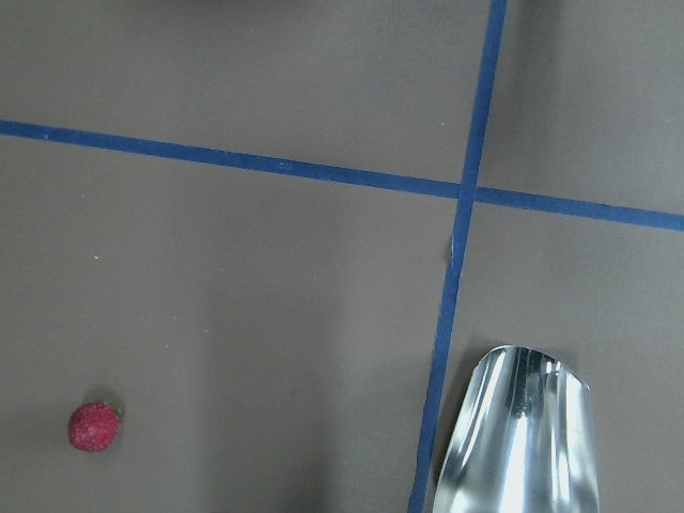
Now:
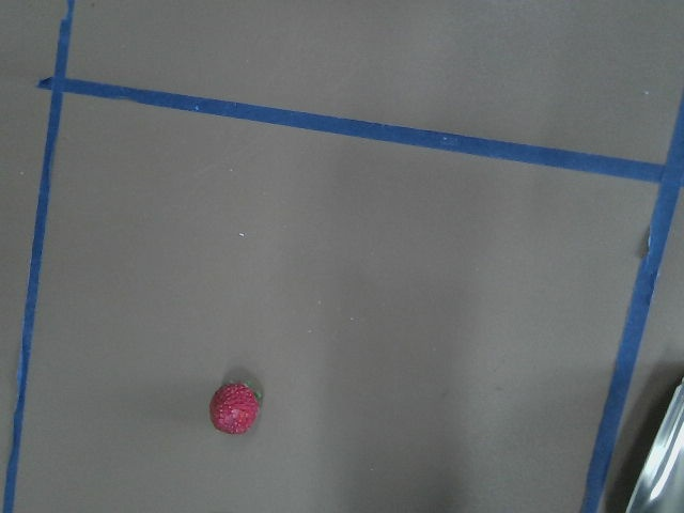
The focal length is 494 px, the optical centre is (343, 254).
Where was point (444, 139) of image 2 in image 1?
[280, 164]
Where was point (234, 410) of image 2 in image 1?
[91, 428]
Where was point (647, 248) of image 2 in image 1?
[451, 254]
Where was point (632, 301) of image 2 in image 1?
[442, 299]
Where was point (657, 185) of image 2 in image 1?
[456, 201]
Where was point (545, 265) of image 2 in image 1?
[372, 272]
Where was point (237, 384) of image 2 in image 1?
[96, 402]
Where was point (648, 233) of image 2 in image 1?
[451, 241]
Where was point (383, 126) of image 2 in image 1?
[226, 153]
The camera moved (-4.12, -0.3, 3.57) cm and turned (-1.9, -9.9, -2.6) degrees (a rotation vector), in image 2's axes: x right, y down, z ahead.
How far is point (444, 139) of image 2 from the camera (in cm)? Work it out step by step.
In image 1: (280, 164)
Lens distortion: small
With the camera's turn undone = (280, 164) rotated by (1.9, 9.9, 2.6) degrees = (370, 147)
Parallax in x = 370 - 444 = -74 px
Pixels from centre = 370 - 343 = 27 px
Depth = (focal length * move right - pixels from centre * move ahead) / parallax = (494 * (-4.12) - 27 * 3.57) / (-74) = (-2035.28 - 96.39) / (-74) = -2131.67 / (-74) = 28.8 cm
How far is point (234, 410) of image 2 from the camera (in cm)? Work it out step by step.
In image 1: (91, 428)
Lens distortion: small
With the camera's turn undone = (91, 428) rotated by (1.9, 9.9, 2.6) degrees = (186, 390)
Parallax in x = 186 - 234 = -48 px
Pixels from centre = 186 - 343 = -157 px
Depth = (focal length * move right - pixels from centre * move ahead) / parallax = (494 * (-4.12) - (-157) * 3.57) / (-48) = (-2035.28 - (-560.49)) / (-48) = -1474.79 / (-48) = 30.7 cm
